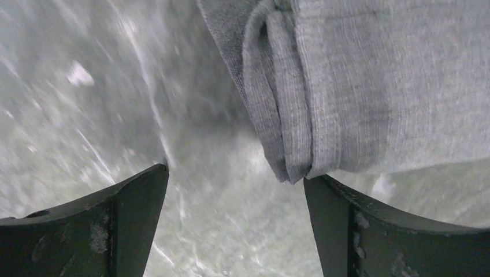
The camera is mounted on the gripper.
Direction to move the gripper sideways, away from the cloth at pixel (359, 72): left.
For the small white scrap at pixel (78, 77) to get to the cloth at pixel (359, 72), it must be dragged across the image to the right.
